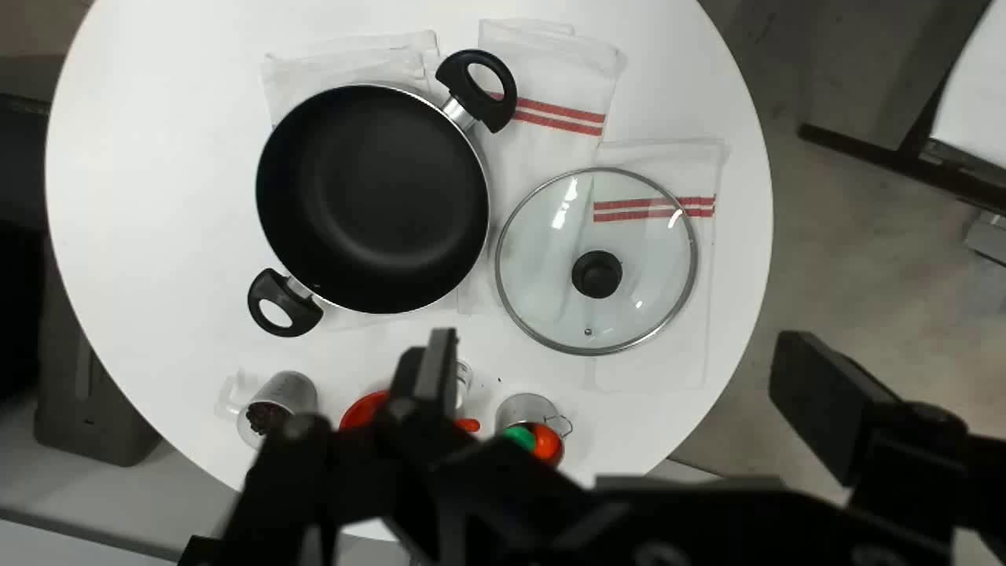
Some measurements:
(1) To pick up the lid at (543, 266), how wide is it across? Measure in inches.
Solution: 9.8 in
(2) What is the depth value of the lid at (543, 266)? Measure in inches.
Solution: 28.6 in
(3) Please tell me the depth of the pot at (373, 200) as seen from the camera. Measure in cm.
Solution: 69.7 cm
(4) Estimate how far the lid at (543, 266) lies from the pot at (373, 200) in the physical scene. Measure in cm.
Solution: 22.3 cm
